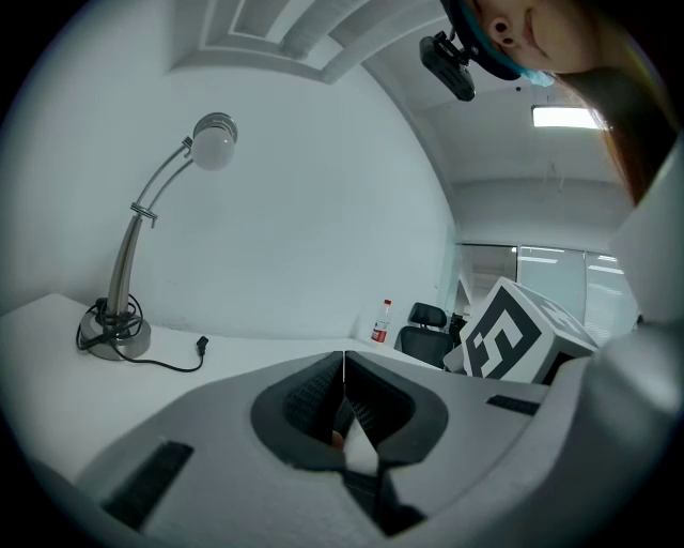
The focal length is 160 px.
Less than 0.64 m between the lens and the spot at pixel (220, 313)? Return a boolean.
True
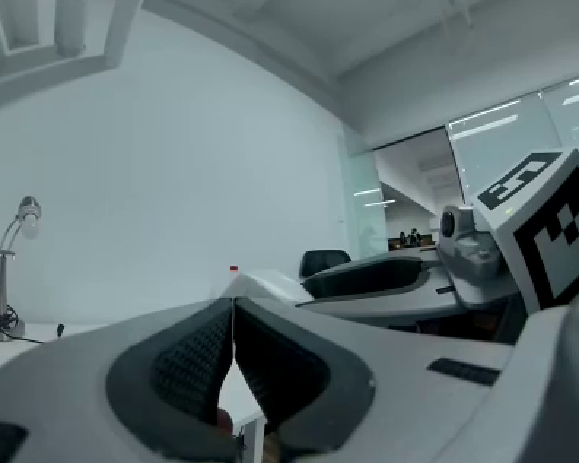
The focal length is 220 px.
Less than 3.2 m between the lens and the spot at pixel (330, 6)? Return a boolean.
True
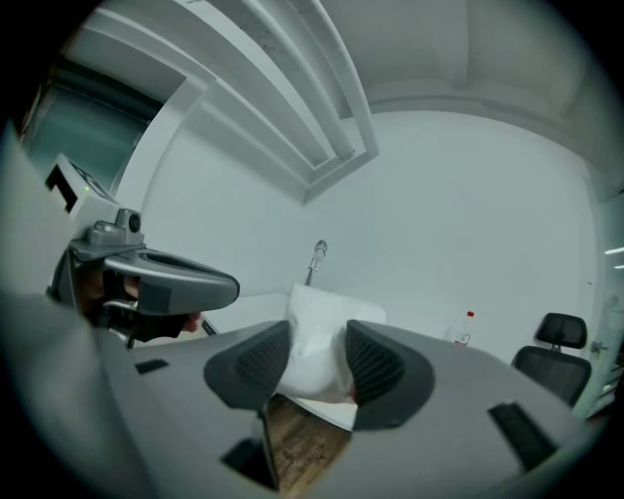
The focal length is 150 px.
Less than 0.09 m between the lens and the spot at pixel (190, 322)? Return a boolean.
False
